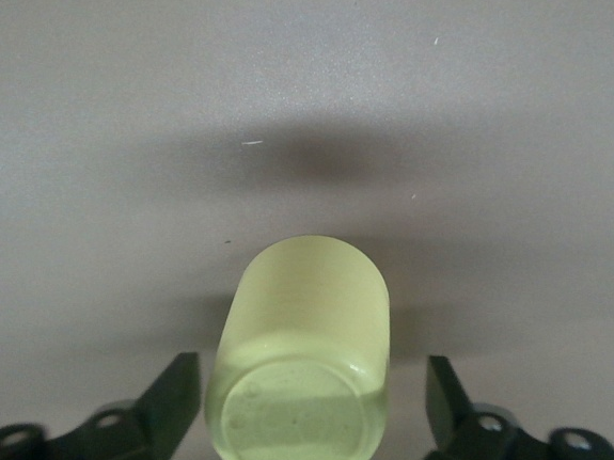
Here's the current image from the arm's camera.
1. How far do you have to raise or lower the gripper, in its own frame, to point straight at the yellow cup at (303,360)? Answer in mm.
23 millimeters up.
